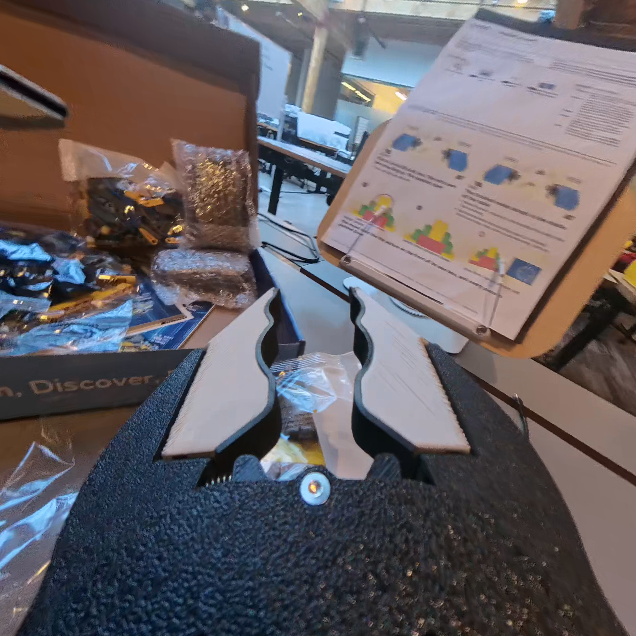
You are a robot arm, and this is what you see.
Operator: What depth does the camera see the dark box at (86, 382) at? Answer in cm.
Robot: 17.3
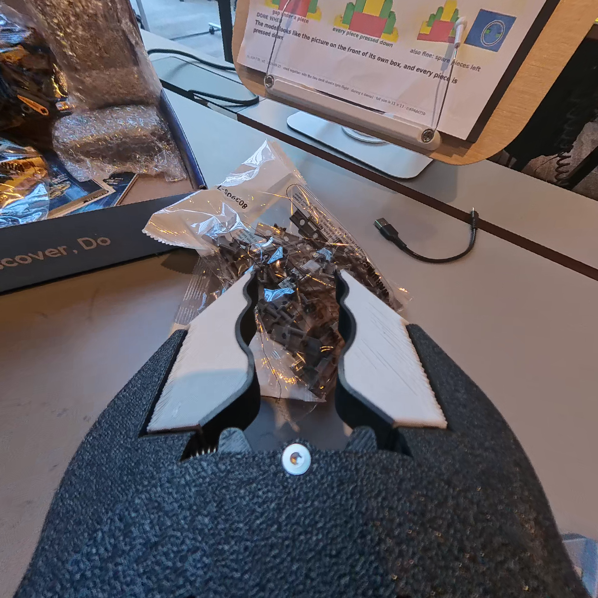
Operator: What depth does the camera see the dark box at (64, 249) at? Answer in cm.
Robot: 19.3
